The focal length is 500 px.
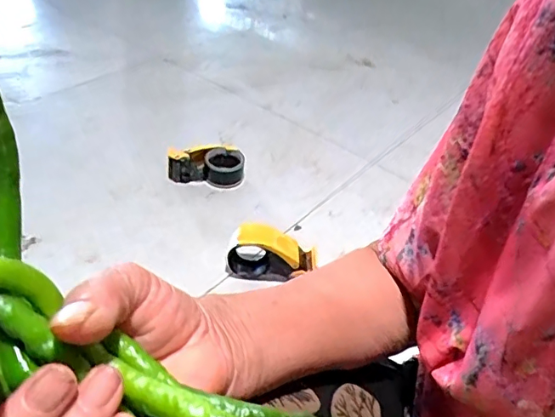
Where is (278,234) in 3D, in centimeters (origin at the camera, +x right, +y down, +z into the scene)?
(0.2, 5.4, 104.3)

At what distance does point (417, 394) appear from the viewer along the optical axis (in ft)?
1.357

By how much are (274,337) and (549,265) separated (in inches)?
6.05

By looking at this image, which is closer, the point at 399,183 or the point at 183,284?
the point at 183,284

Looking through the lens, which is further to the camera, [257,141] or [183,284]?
[257,141]

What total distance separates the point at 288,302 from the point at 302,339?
1.01 inches

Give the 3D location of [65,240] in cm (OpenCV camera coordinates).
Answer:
(-40.2, 6.0, 95.6)

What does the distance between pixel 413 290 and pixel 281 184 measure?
3.661 ft

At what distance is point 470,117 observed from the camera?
0.316m

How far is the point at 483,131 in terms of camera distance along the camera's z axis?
0.277m

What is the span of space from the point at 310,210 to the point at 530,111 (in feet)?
3.342

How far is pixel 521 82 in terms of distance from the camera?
0.267m

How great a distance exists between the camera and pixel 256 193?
131.9 cm

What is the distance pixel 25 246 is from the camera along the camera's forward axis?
1.059 meters

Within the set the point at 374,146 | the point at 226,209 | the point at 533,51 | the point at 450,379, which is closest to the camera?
the point at 533,51

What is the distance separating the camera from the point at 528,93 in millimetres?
269

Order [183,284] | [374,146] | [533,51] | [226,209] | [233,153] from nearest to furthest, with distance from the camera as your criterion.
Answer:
[533,51] → [183,284] → [226,209] → [233,153] → [374,146]

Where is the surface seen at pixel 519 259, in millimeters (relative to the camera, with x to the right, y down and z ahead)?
(127, 27, 265)

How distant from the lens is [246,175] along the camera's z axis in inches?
55.43

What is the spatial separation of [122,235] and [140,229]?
0.186ft

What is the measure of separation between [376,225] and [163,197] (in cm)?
57.4

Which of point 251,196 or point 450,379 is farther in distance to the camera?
point 251,196

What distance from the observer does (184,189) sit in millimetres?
1371
